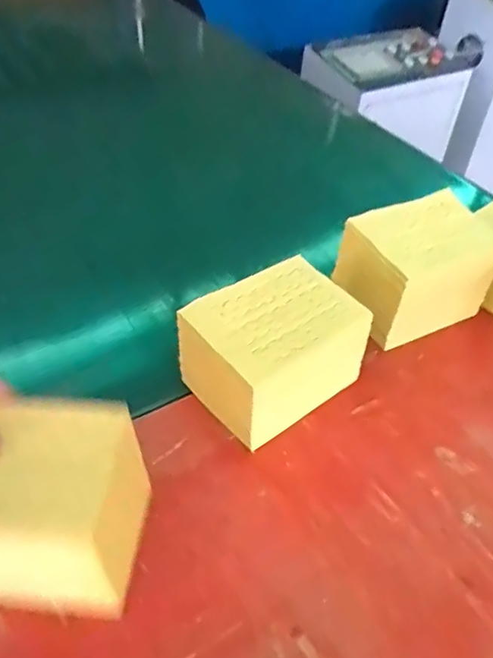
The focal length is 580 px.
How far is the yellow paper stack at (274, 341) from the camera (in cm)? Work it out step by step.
Opposite edges: (196, 398), (347, 293)
Real span ≈ 19.0 cm
Apparent span = √((347 − 196)² + (398 − 293)²) = 184 px
Distance from the camera = focal length × real span ÷ apparent span = 580 × 19.0 ÷ 184 = 59.9 cm
